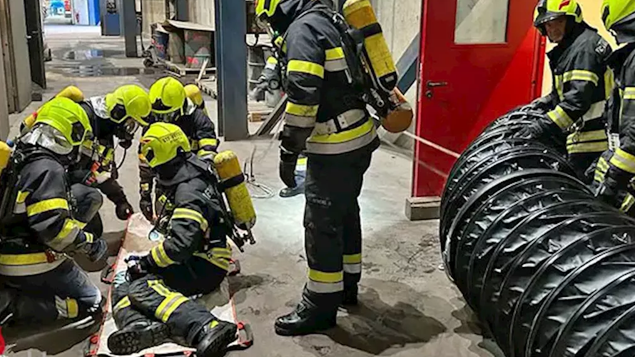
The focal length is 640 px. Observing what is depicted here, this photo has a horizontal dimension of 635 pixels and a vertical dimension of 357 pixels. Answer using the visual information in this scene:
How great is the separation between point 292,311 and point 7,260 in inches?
55.7

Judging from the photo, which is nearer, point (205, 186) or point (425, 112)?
point (205, 186)

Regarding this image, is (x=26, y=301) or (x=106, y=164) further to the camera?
(x=106, y=164)

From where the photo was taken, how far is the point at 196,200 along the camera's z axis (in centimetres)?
315

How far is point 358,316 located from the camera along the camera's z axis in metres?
3.41

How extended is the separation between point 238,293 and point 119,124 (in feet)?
4.20

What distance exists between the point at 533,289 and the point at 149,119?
2681 mm

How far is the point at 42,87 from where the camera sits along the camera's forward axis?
10986 mm

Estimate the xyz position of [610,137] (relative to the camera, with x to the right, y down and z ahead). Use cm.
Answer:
(147, -21, 321)

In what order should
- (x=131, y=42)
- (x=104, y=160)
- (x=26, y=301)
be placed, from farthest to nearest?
1. (x=131, y=42)
2. (x=104, y=160)
3. (x=26, y=301)

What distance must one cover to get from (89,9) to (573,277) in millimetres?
36669

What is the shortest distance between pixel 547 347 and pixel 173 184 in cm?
192

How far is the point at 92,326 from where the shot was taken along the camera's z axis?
10.6ft

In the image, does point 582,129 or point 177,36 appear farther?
point 177,36

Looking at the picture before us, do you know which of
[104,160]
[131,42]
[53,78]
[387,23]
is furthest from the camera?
[131,42]

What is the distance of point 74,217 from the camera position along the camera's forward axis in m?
3.75

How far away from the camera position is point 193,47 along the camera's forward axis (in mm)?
11962

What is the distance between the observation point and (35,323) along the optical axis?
127 inches

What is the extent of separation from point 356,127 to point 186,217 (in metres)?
0.92

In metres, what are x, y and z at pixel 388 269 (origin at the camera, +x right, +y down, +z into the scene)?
(0.44, 0.57, 4.01)

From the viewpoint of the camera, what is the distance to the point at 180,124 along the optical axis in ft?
14.2

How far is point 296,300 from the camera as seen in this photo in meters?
3.58

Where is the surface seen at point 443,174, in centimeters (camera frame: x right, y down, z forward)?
(96, -3, 487)
